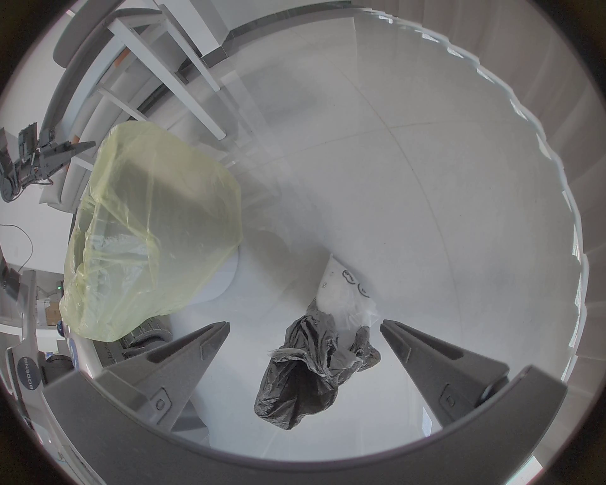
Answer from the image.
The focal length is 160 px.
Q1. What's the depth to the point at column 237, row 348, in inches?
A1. 10.3 in

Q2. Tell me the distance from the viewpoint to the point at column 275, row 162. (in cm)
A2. 30.2 cm

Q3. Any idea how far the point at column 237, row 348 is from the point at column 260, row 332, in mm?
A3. 64 mm

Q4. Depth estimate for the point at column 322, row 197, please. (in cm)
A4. 26.2 cm

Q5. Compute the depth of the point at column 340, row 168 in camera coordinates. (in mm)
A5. 262 mm

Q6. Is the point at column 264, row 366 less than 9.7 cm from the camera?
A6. nope

